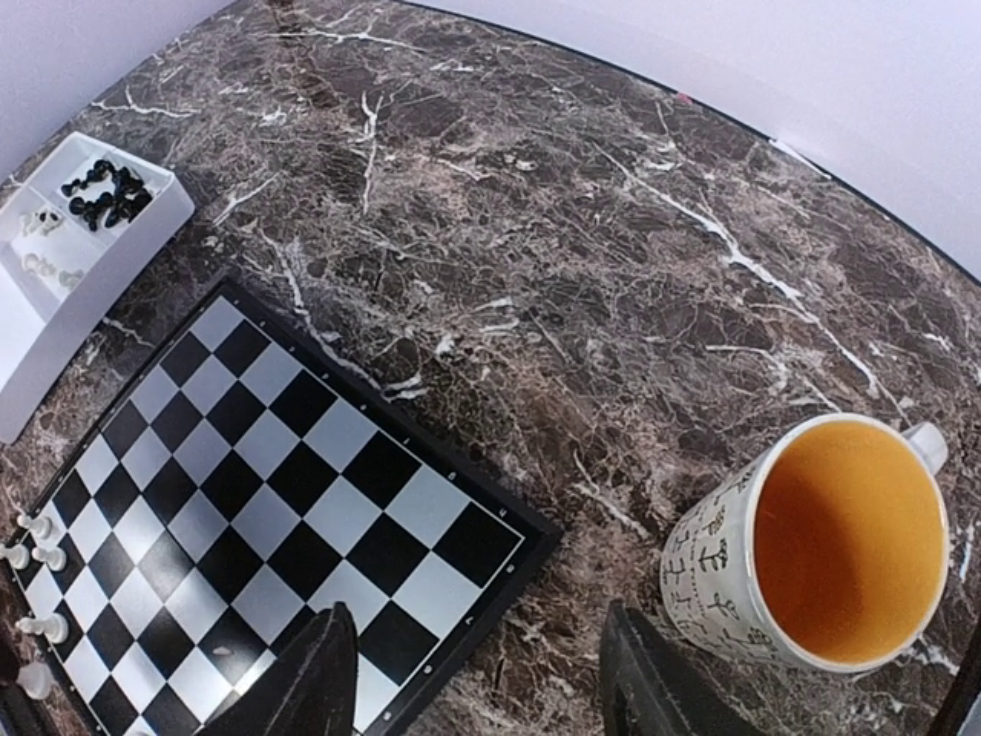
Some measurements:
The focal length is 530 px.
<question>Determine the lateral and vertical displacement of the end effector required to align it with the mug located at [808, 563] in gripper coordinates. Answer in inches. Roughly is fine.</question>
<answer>Right: 6 inches, down: 3 inches</answer>
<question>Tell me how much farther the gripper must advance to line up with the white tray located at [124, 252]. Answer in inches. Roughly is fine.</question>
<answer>12 inches</answer>
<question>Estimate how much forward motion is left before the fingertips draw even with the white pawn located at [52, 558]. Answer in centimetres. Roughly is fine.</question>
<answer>11 centimetres</answer>
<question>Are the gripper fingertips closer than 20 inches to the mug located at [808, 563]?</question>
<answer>Yes</answer>
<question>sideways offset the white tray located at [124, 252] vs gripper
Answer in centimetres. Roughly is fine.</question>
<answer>Left: 28 centimetres</answer>
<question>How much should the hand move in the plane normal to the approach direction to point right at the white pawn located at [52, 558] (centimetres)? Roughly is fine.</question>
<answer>Left: 27 centimetres, down: 13 centimetres</answer>
